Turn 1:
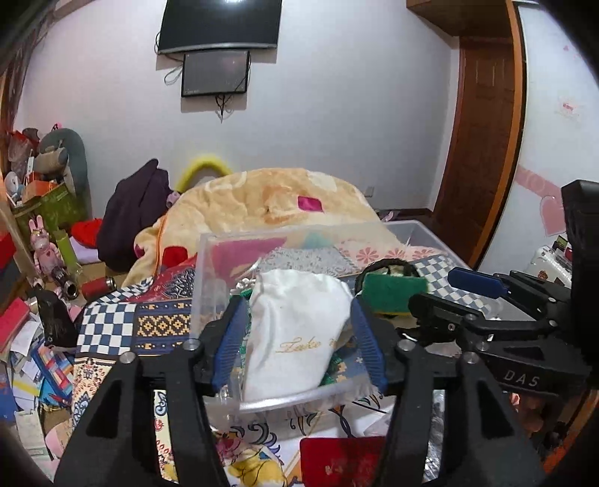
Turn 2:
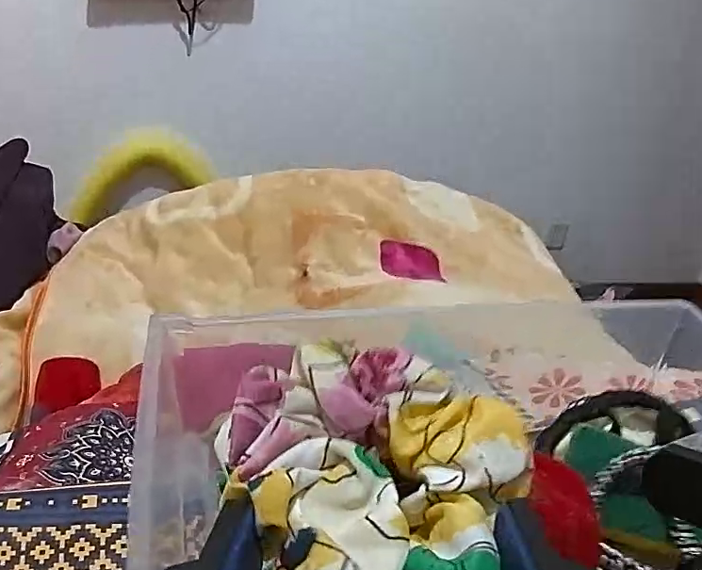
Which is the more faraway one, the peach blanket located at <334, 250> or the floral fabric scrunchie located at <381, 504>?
the peach blanket
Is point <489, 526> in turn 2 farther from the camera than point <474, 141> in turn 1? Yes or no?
no
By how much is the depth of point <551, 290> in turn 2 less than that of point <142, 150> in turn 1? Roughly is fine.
36 cm
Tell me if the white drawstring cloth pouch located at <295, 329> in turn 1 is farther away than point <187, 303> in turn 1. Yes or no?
no
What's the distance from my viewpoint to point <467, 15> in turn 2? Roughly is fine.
151 cm
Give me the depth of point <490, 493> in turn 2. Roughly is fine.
12 cm
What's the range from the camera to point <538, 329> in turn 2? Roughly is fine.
25 cm
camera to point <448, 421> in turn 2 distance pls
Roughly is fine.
13 cm
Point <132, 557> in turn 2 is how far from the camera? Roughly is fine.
12 cm
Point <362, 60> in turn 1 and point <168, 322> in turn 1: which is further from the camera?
point <362, 60> in turn 1
